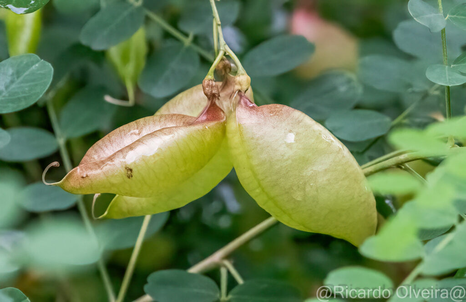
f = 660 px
Please work out how wide the seed pod at (149, 155) is. [inches]
Approx. 1.0 in.
Width of the plant twig at (398, 161) please. [inches]
Approx. 0.1 in.
Actual length of the seed pod at (149, 155), please. [inches]
Approx. 2.2 in.
depth from camera for the dark green leaf at (60, 244)
[inches]
Approx. 8.2 in.
Say the depth of the seed pod at (149, 155). [inches]
Approx. 8.2 in.
